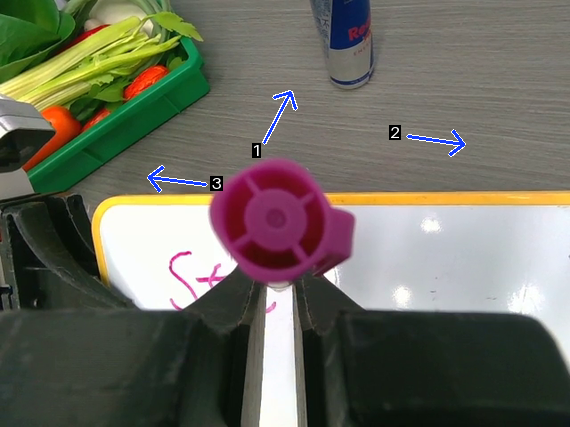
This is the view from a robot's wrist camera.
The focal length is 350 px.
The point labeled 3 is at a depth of 43.9 cm.
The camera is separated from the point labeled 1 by 41.8 cm.
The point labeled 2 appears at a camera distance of 34.0 cm.
